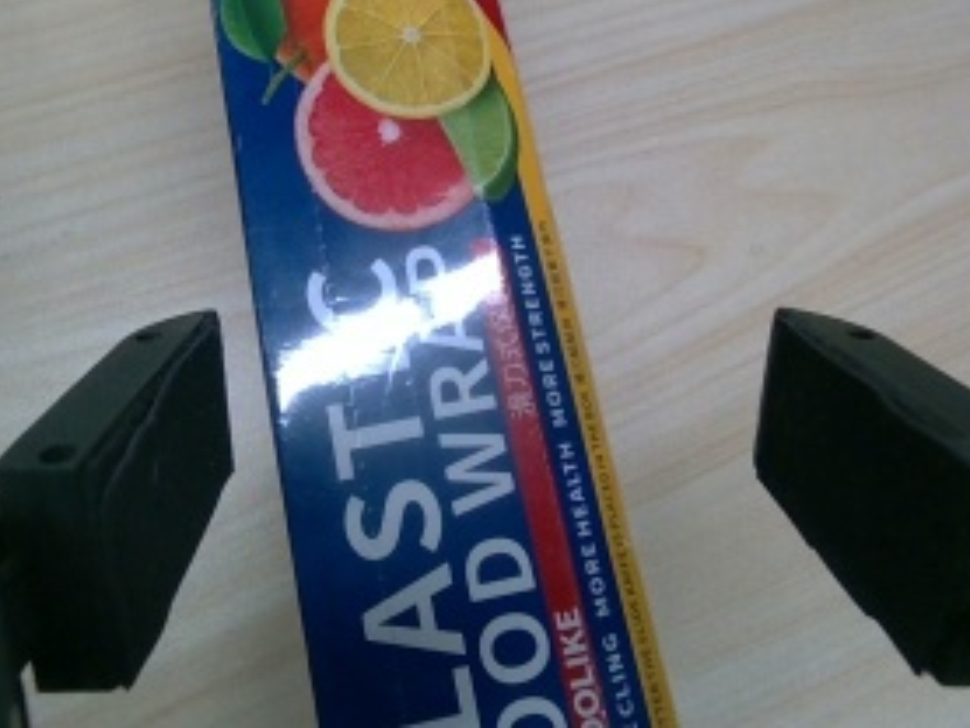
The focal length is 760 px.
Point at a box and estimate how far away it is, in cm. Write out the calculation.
Location: (414, 348)
Edges: (261, 334), (569, 287)
Apparent size = sqrt((569 - 261)^2 + (334 - 287)^2) = 312 px
Actual size ≈ 4.9 cm
Distance from the camera = focal length * actual size / apparent size = 760 * 4.9 / 312 = 11.9 cm
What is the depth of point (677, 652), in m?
0.164
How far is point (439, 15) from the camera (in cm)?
13.2
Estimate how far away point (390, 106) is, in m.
0.126
